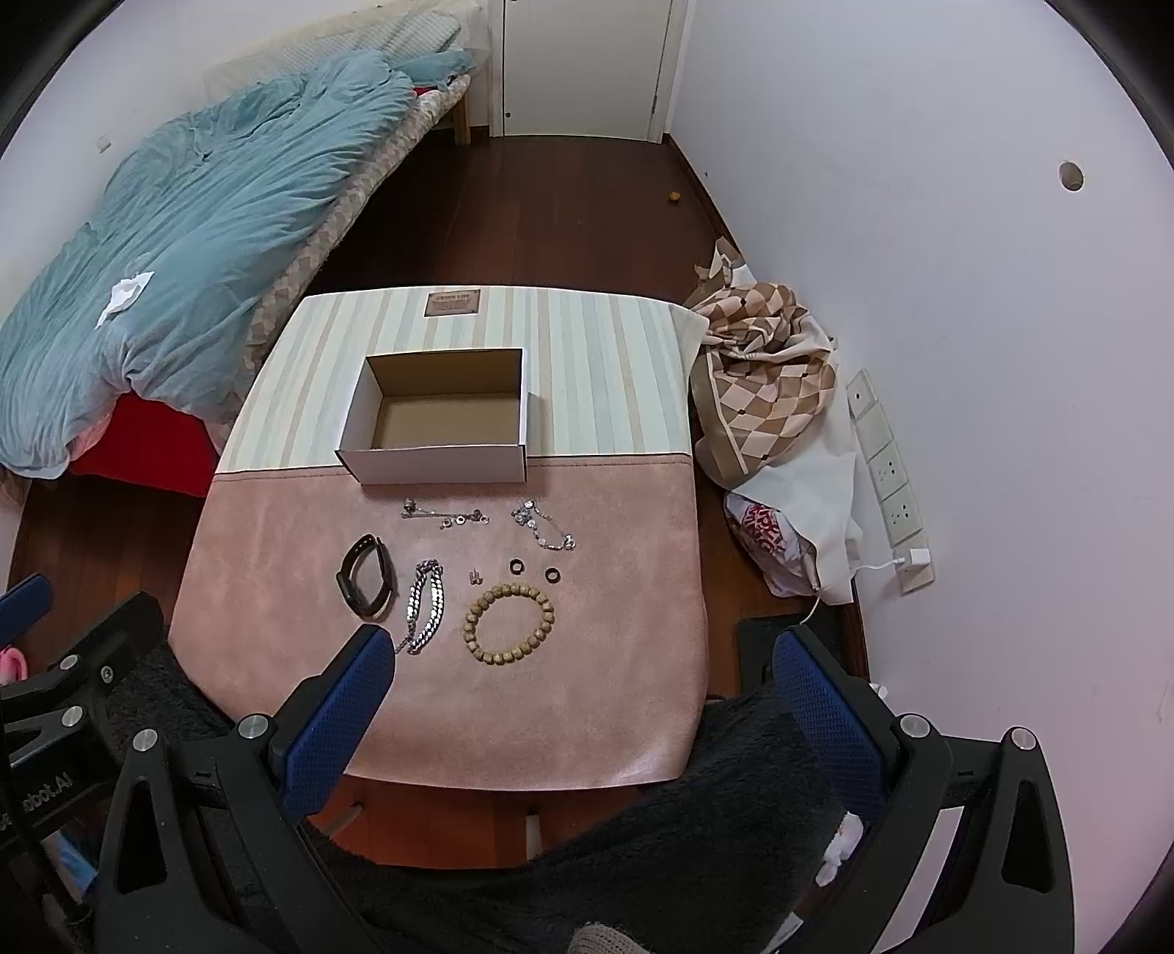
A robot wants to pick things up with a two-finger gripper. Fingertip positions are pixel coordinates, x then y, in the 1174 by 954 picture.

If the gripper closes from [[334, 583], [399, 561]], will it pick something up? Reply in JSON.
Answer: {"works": true}

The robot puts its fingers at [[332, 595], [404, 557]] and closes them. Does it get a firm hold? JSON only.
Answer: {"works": true}

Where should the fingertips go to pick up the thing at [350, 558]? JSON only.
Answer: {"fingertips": [[335, 585], [401, 569]]}

